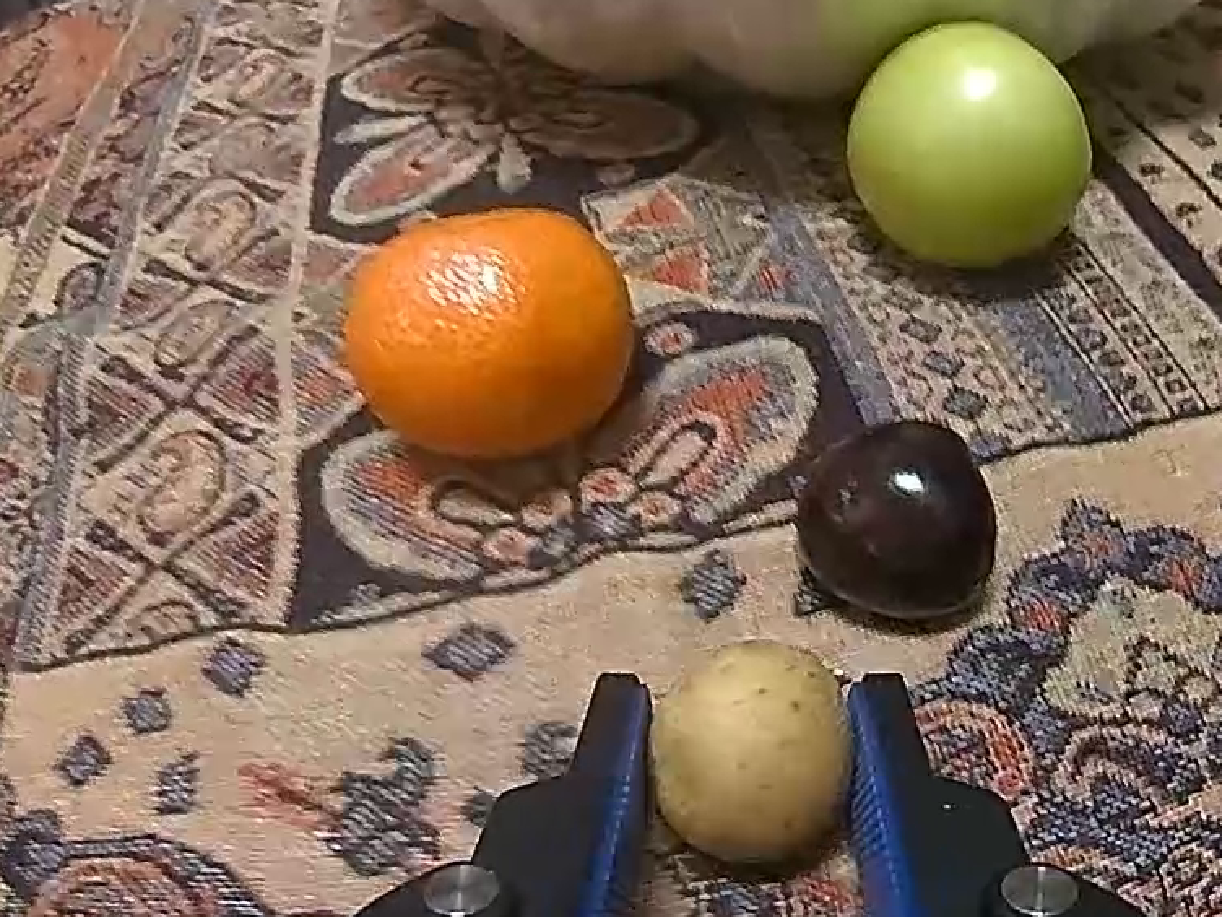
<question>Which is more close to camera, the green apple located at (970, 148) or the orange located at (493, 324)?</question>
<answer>The orange</answer>
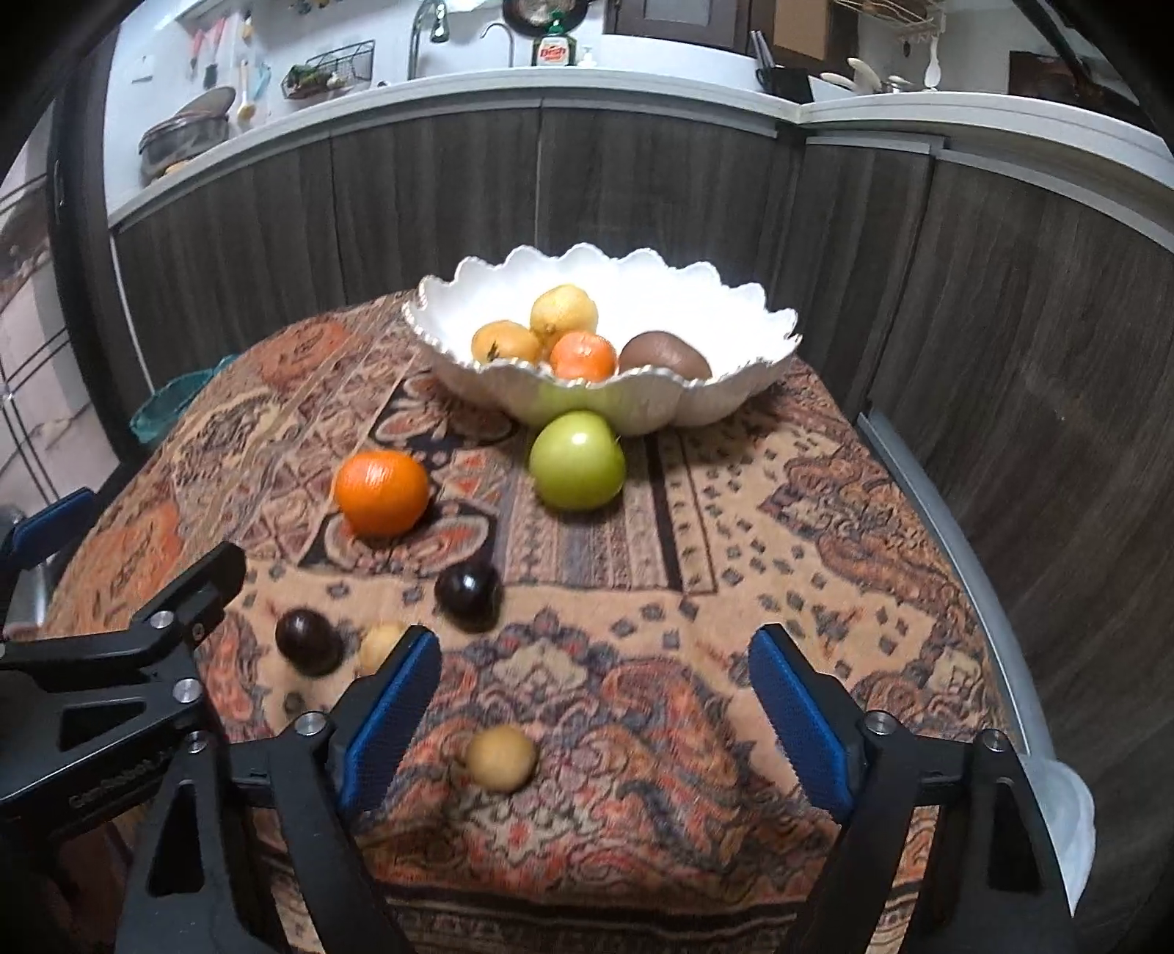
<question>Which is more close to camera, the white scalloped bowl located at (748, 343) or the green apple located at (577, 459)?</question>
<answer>The green apple</answer>
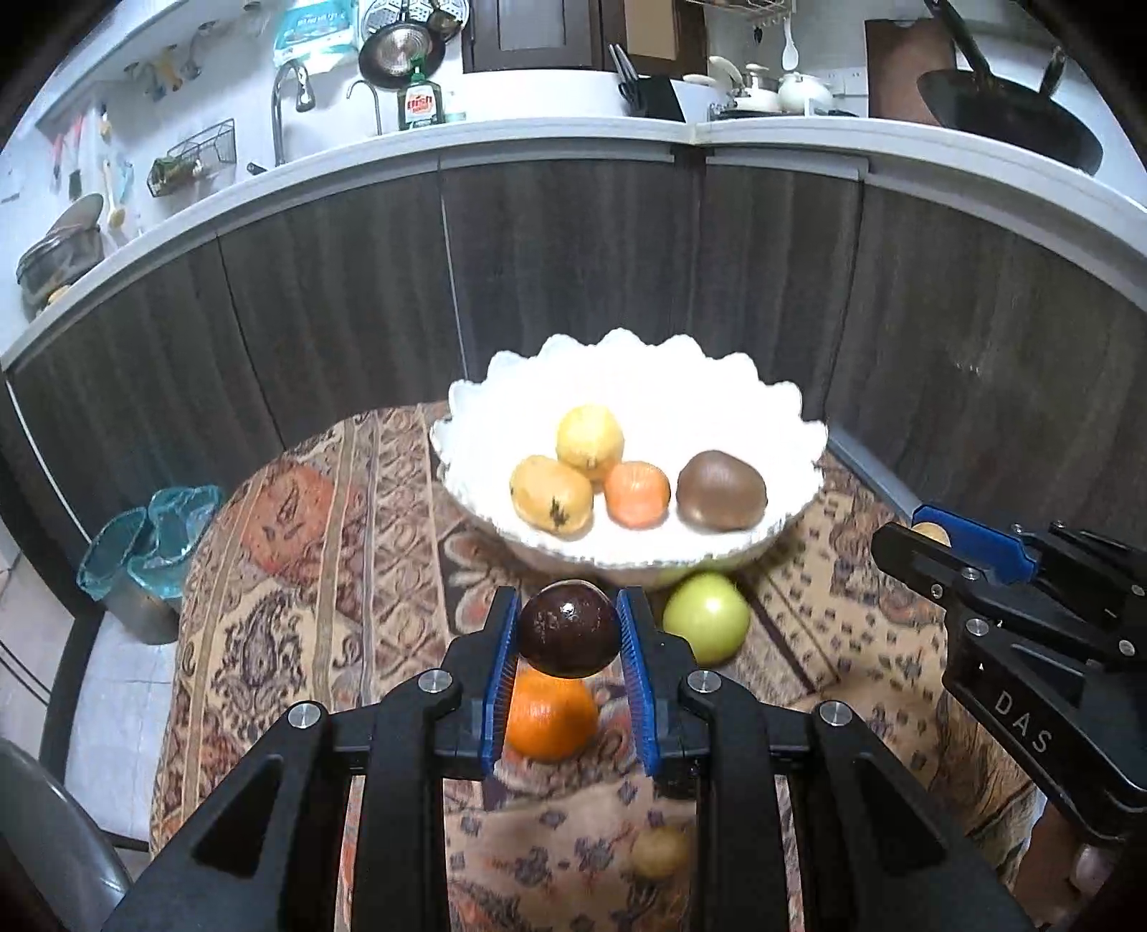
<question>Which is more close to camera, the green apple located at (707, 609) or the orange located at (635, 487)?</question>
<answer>The green apple</answer>
